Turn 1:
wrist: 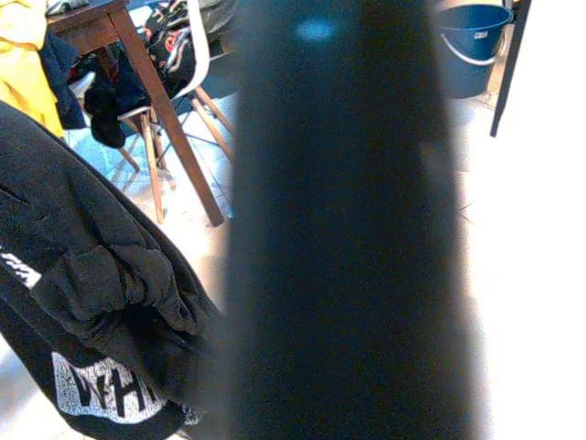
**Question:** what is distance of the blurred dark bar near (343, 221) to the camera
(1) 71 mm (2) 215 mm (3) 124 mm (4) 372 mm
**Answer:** (3) 124 mm

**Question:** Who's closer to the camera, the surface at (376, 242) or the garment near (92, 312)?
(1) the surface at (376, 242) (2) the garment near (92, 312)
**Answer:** (1) the surface at (376, 242)

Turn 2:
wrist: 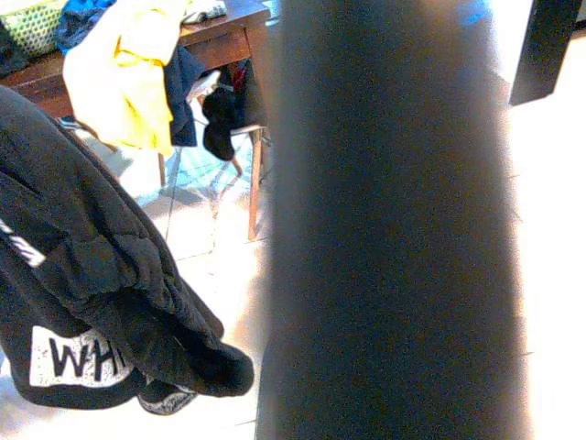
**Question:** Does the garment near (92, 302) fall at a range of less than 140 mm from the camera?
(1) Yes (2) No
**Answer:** (2) No

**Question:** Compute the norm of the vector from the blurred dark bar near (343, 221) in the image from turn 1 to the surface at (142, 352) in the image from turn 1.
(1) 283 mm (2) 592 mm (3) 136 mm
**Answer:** (1) 283 mm

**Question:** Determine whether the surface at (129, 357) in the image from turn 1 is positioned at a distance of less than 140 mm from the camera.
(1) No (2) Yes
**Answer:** (1) No

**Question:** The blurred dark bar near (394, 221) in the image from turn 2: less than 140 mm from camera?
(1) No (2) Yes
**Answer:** (2) Yes

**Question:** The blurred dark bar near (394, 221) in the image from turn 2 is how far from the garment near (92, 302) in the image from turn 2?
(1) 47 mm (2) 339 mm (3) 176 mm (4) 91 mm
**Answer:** (2) 339 mm

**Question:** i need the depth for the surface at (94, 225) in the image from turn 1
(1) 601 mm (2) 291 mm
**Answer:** (2) 291 mm

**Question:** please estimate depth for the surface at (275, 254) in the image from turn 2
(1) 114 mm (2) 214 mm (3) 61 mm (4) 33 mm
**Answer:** (1) 114 mm

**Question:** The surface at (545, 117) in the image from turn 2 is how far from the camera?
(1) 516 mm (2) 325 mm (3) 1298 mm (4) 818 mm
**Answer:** (3) 1298 mm

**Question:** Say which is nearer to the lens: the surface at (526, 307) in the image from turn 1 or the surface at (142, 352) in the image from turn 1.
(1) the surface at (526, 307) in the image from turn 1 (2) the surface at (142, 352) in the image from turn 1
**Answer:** (2) the surface at (142, 352) in the image from turn 1

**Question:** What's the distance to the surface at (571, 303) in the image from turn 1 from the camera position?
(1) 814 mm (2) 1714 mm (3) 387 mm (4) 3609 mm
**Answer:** (1) 814 mm

